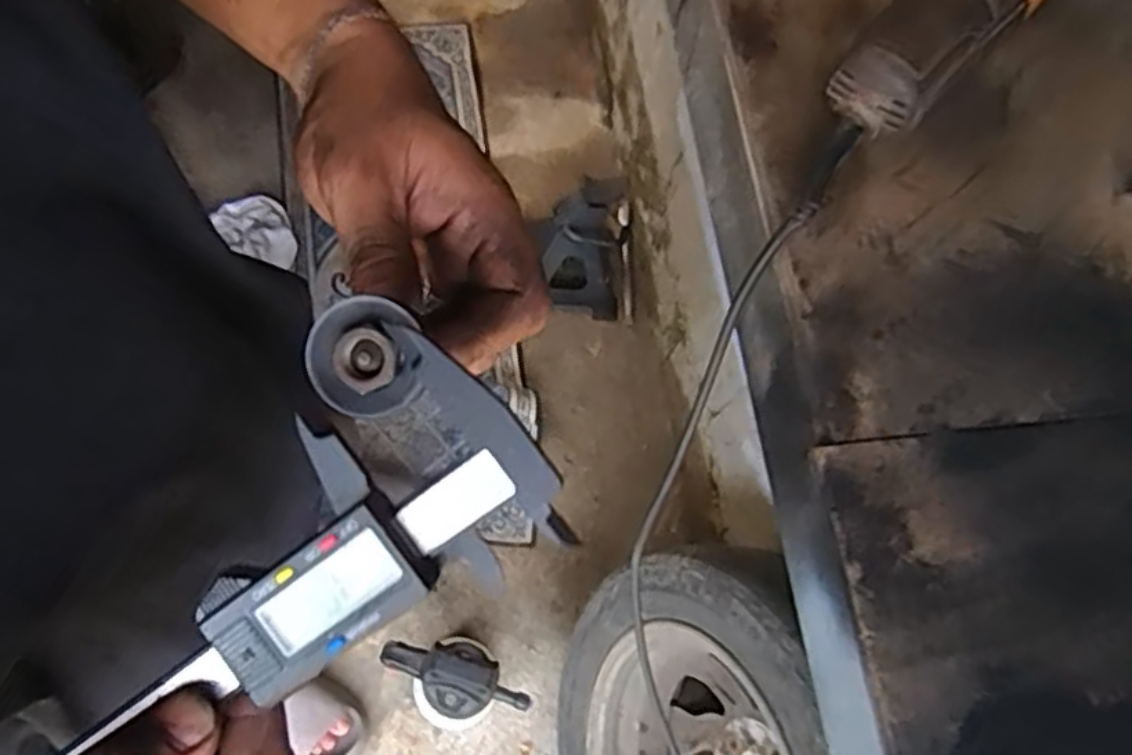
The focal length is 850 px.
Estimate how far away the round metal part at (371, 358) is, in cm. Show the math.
Edges: (362, 296), (362, 420)
True span ~ 3.4 cm
Span in pixels = 420 - 296 = 124 px
Depth = focal length * true span / span in pixels = 850 * 3.4 / 124 = 23.3 cm
